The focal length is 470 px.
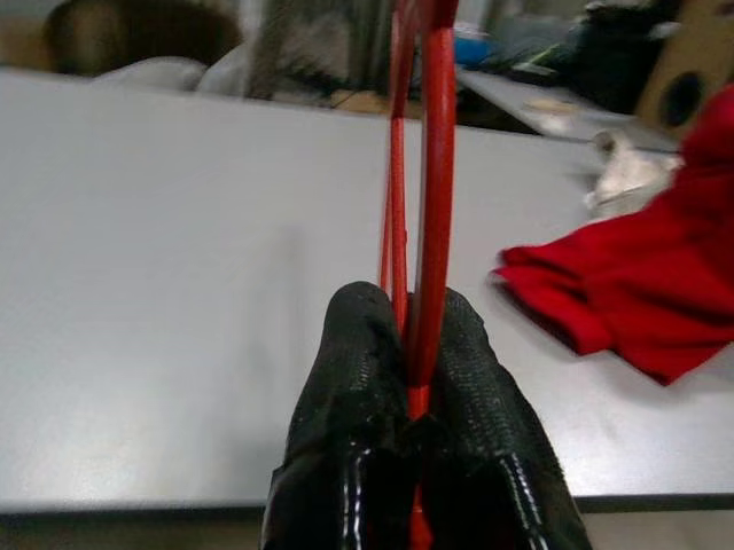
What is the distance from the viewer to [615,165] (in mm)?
587

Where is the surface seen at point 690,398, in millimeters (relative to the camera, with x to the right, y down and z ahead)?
(196, 77, 276)

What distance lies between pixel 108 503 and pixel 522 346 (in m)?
0.242

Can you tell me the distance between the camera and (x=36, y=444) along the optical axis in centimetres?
20.8

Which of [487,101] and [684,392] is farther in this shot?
[487,101]

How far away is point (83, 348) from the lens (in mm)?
257

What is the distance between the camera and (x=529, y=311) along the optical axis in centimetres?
34.3

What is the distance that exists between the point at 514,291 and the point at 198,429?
0.824 ft

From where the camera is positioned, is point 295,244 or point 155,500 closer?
point 155,500

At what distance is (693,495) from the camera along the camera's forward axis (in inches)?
9.00

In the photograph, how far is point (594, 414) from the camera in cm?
25.9

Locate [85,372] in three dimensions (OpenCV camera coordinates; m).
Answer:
(-0.148, 0.054, 0.243)

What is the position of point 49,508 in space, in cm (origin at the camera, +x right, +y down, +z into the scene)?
(-12.6, 9.5, 18.5)

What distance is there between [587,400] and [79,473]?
26.2 centimetres

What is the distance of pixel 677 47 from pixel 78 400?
115.3 centimetres

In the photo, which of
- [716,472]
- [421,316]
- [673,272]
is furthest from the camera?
[673,272]

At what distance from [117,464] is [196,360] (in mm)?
68

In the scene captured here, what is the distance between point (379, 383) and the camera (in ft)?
0.198

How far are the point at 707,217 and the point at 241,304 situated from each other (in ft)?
1.134

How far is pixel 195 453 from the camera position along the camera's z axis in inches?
8.30

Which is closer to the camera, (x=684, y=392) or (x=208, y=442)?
(x=208, y=442)

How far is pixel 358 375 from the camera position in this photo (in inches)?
2.39

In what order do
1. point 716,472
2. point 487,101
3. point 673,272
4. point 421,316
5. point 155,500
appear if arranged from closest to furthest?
point 421,316 → point 155,500 → point 716,472 → point 673,272 → point 487,101
